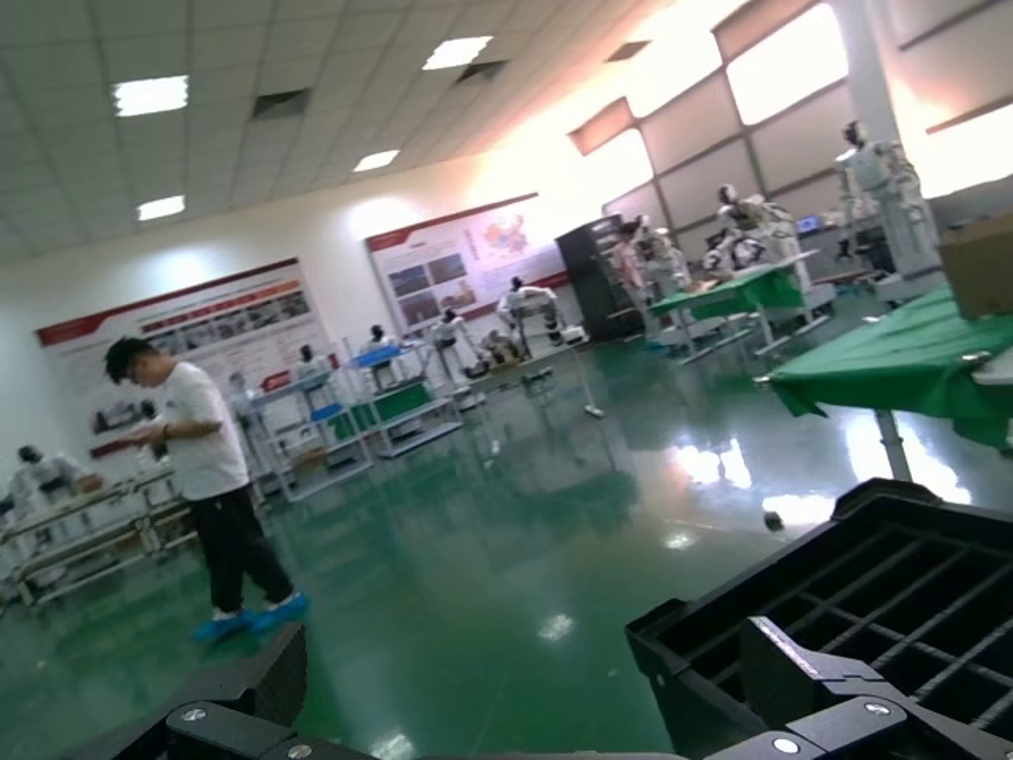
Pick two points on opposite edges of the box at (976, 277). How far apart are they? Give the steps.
Actual size ≈ 25.6 cm
Opposite edges: (976, 224), (976, 317)
Size in the image = 317 - 224 = 93 px
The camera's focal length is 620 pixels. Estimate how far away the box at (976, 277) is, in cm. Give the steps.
Depth = focal length * actual size / size in the image = 620 * 25.6 / 93 = 170.7 cm
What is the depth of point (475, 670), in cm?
228.1
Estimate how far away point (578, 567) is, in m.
2.764
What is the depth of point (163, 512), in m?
5.792
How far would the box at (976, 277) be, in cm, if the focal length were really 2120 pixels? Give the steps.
Depth = focal length * actual size / size in the image = 2120 * 25.6 / 93 = 583.6 cm
